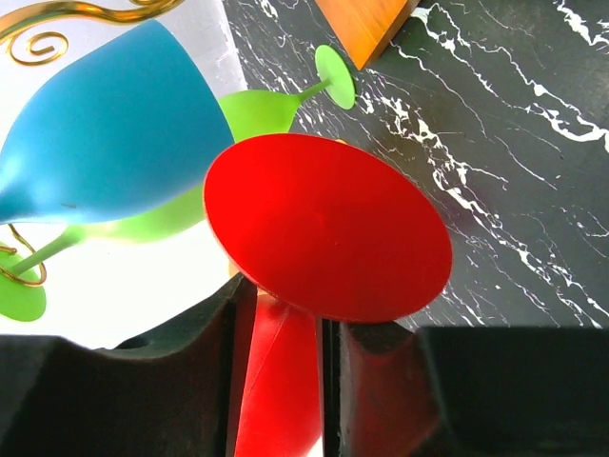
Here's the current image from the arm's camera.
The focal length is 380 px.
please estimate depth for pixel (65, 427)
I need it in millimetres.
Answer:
31 millimetres
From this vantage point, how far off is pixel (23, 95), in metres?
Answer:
0.602 metres
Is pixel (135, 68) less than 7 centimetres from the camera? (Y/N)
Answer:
N
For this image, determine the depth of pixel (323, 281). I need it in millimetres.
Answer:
97 millimetres
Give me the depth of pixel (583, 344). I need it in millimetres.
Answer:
34 millimetres
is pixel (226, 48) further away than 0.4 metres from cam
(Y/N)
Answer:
Y
